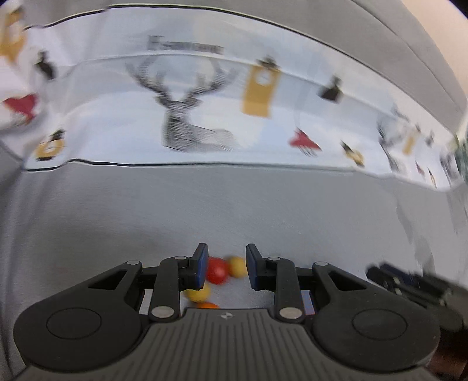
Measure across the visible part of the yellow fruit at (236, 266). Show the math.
Physical size ≈ 2.7 cm
Edge pixels: (236, 256), (238, 278)
Size in pixels = √((238 - 236)² + (278 - 256)²) = 22 px
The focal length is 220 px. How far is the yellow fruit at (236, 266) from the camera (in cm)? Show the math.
Depth = focal length · physical size / size in pixels = 220 · 2.7 / 22 = 27.0 cm
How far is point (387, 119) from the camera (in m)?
0.47
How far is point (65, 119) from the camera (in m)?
0.30
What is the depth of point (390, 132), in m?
0.51
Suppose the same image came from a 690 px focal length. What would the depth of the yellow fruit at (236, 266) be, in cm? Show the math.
Depth = focal length · physical size / size in pixels = 690 · 2.7 / 22 = 84.7 cm
